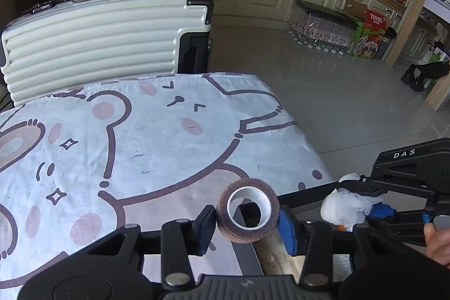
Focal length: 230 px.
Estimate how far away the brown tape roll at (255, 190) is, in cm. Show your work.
True size ≈ 4.2 cm
Opposite edges: (247, 178), (247, 242)
Apparent size = 242 - 178 = 64 px
Depth = focal length * true size / apparent size = 230 * 4.2 / 64 = 15.1 cm
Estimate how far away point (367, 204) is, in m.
0.211
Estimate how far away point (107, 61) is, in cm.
39.0
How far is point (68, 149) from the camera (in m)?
0.307
